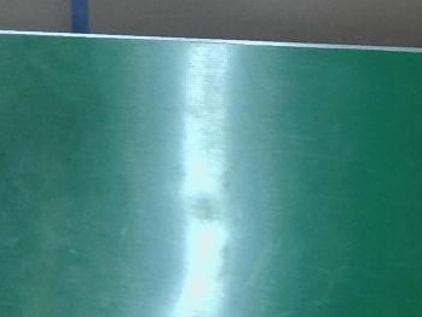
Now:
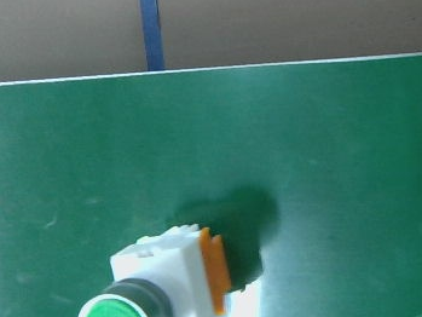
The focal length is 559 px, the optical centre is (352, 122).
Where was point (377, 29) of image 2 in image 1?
[298, 15]
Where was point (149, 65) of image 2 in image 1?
[74, 26]
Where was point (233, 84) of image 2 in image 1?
[135, 55]
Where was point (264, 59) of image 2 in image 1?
[186, 33]
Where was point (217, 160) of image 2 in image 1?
[113, 127]
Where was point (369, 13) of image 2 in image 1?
out of view
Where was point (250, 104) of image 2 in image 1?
[150, 77]
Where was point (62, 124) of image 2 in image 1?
out of view
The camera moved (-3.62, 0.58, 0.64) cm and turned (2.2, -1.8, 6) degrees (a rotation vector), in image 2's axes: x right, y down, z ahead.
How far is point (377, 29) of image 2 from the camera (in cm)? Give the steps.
Same point in image 1: (298, 15)
Lens distortion: small
With the camera's turn undone = (298, 15) rotated by (-2.2, 1.8, -6) degrees = (306, 43)
Shift in x = 306 - 377 = -71 px
Pixels from centre = 306 - 352 = -46 px
Depth = (focal length * move right - pixels from centre * move ahead) / shift = (559 * (-3.62) - (-46) * 0.64) / (-71) = (-2023.58 - (-29.44)) / (-71) = -1994.14 / (-71) = 28.1 cm
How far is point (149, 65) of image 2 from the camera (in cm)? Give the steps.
Same point in image 1: (74, 26)
Lens distortion: small
With the camera's turn undone = (74, 26) rotated by (-2.2, 1.8, -6) degrees = (90, 77)
Shift in x = 90 - 149 = -59 px
Pixels from centre = 90 - 352 = -262 px
Depth = (focal length * move right - pixels from centre * move ahead) / shift = (559 * (-3.62) - (-262) * 0.64) / (-59) = (-2023.58 - (-167.68)) / (-59) = -1855.9 / (-59) = 31.5 cm
